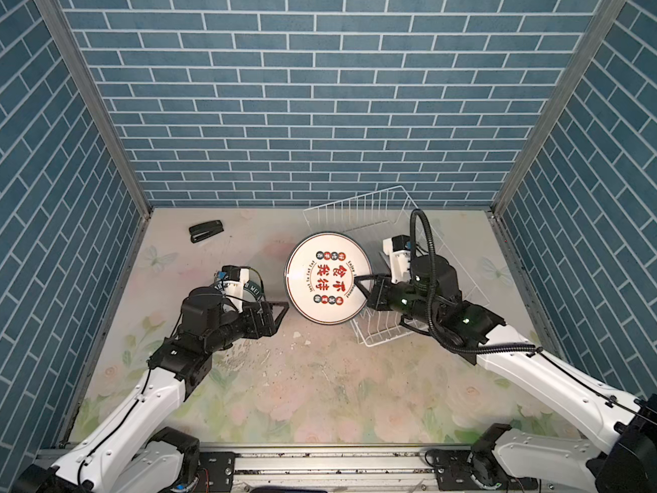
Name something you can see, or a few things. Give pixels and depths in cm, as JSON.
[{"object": "black stapler", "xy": [209, 228], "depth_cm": 114.7}]
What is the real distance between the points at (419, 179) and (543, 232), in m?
0.38
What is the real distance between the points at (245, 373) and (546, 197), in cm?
94.2
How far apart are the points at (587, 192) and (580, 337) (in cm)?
35.2
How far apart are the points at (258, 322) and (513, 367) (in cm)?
43.1
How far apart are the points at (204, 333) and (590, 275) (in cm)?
87.8
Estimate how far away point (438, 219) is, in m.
1.21
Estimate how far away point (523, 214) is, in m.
1.15
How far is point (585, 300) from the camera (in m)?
0.89
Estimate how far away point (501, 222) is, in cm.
127.2
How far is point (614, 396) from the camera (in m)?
0.44
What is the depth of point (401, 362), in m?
0.91
